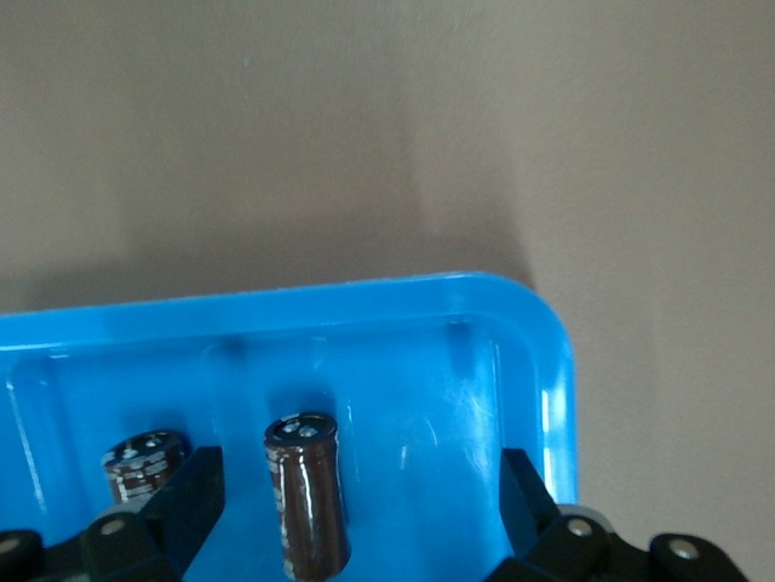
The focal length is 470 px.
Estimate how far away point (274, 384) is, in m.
0.202
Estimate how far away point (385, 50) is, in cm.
17.5
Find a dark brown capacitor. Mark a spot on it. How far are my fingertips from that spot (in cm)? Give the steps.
Where the fingertips would meet: at (361, 473), depth ≈ 16.4 cm
Dark brown capacitor: at (299, 441), depth ≈ 18.0 cm
Forward = object depth - fingertip depth = 18.0 - 16.4 = 1.6 cm
Right of the fingertips ≈ -2.5 cm
Down from the fingertips ≈ -0.6 cm
Distance = √(forward² + right² + down²) = √(1.6² + (-2.5)² + (-0.6)²) = 3.0 cm
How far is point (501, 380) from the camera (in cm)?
19.1
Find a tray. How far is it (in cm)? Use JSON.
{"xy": [440, 370], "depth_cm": 19.6}
